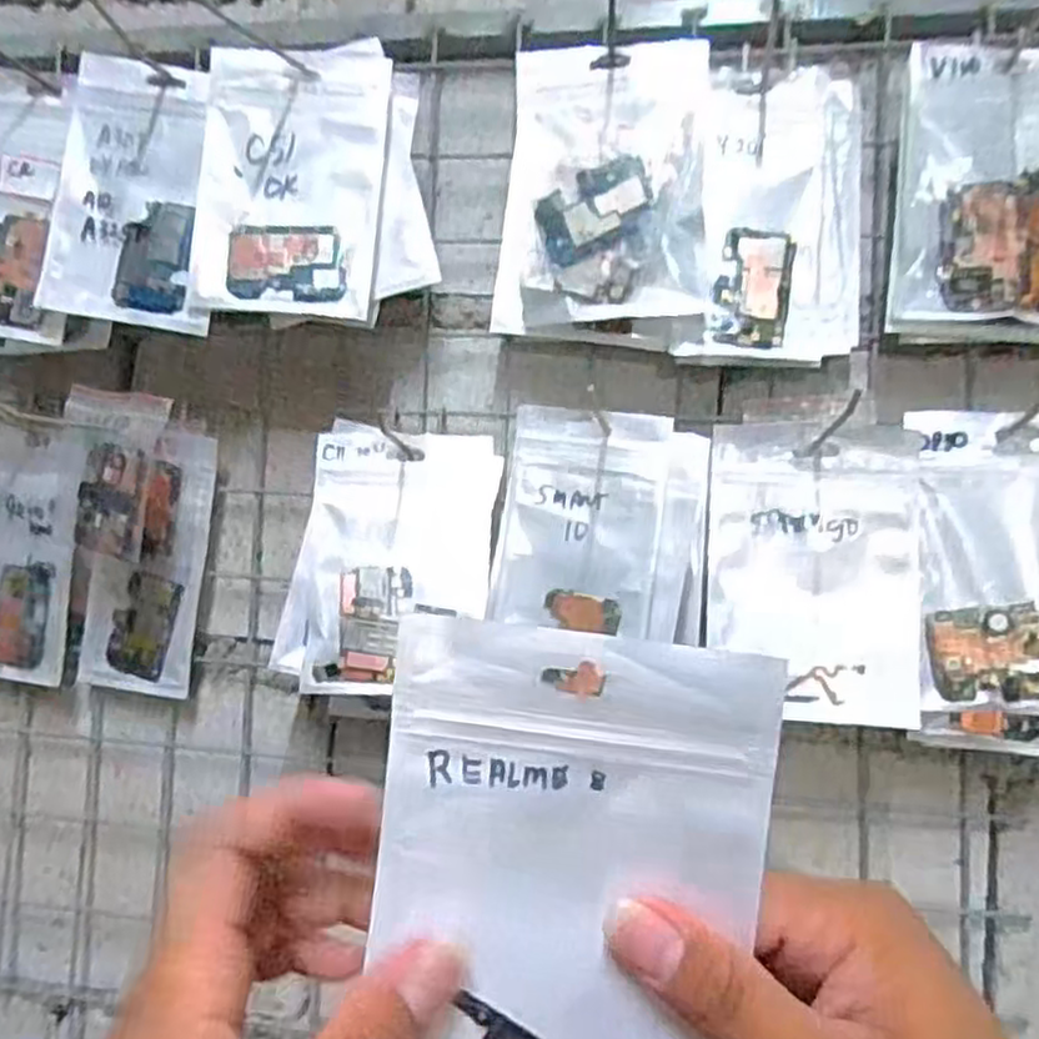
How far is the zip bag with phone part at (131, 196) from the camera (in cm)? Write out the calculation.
Edge pixels: (121, 57), (121, 324)
Physical span ≈ 15.7 cm
Apparent span = 324 − 57 = 267 px
Focal length ≈ 860 px
Distance = focal length × physical span / apparent span = 860 × 15.7 / 267 = 50.6 cm
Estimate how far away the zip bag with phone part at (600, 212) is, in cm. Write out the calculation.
Edge pixels: (642, 43), (642, 347)
Physical span ≈ 17.2 cm
Apparent span = 347 − 43 = 304 px
Distance = focal length × physical span / apparent span = 860 × 17.2 / 304 = 48.7 cm
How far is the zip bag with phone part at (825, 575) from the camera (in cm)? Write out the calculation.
Edge pixels: (816, 423), (817, 724)
Physical span ≈ 15.9 cm
Apparent span = √((817 − 816)² + (724 − 423)²) = 301 px
Distance = focal length × physical span / apparent span = 860 × 15.9 / 301 = 45.4 cm
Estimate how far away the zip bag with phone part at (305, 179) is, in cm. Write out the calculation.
Edge pixels: (301, 51), (279, 313)
Physical span ≈ 15.2 cm
Apparent span = √((301 − 279)² + (313 − 51)²) = 263 px
Distance = focal length × physical span / apparent span = 860 × 15.2 / 263 = 49.7 cm
